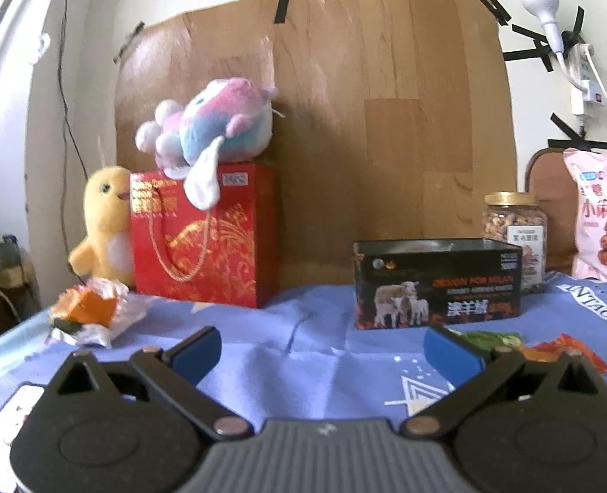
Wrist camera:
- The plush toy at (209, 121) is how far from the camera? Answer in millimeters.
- 372 mm
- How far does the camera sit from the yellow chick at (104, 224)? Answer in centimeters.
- 43.2 cm
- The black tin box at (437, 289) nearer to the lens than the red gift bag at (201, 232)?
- yes
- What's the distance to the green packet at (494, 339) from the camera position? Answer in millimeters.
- 249 mm
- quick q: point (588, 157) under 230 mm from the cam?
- no
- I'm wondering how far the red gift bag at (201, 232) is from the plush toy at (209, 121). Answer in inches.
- 5.7 in
